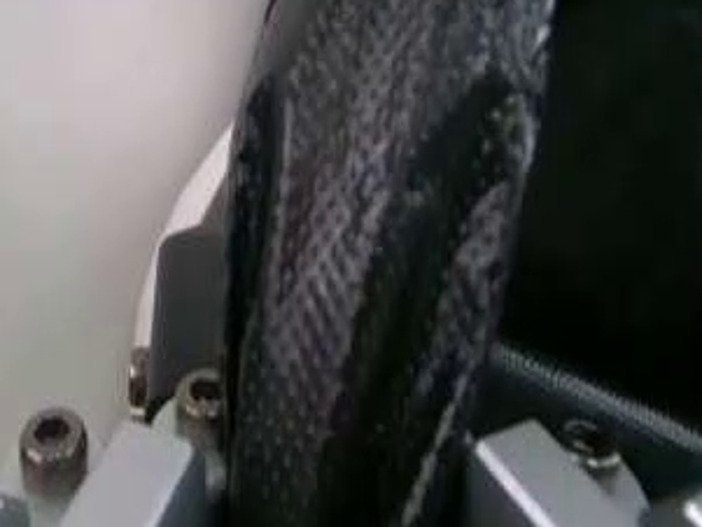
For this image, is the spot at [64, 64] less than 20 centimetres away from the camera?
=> No
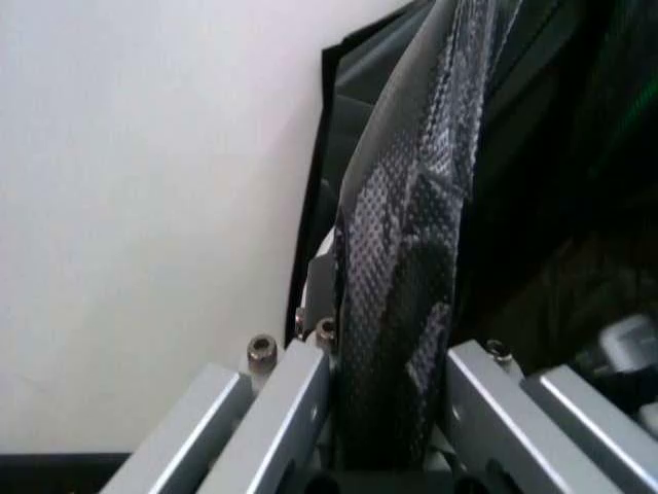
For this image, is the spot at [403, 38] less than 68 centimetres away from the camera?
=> Yes
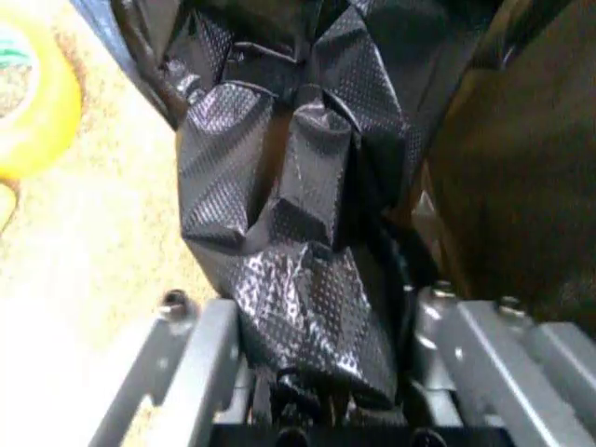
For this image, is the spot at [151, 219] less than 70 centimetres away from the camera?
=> Yes
